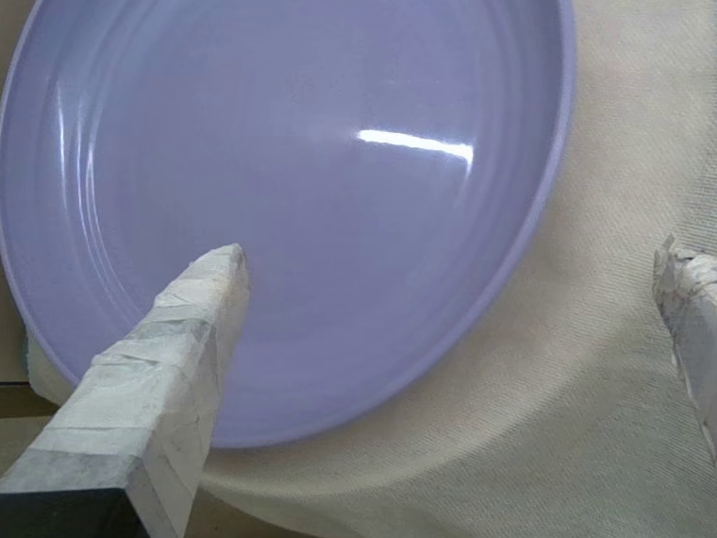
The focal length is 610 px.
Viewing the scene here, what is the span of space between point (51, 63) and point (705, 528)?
10.70 inches

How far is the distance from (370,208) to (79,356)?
10.5cm

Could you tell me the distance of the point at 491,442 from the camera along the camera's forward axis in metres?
0.164

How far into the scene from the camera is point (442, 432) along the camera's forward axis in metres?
0.168

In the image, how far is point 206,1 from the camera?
0.761ft

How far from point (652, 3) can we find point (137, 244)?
18.0cm

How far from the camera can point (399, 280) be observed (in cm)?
18.2

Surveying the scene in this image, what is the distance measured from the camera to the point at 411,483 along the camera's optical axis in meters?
0.171

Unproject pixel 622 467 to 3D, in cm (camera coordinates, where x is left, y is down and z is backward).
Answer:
(-7.0, 5.3, -15.4)

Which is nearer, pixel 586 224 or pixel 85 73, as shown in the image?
pixel 586 224

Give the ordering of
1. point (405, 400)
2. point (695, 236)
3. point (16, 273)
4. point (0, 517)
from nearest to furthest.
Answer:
point (0, 517) → point (695, 236) → point (405, 400) → point (16, 273)

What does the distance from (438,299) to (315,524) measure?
0.272 feet

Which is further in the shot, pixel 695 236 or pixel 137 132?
pixel 137 132

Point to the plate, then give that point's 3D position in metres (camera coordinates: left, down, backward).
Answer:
(291, 181), at (0.021, -0.028, -0.204)

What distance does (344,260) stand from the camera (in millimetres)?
191

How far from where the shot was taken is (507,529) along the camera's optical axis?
0.168 m

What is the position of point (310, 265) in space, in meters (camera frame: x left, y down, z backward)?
(0.015, -0.001, -0.195)

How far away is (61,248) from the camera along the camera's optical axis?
230 mm
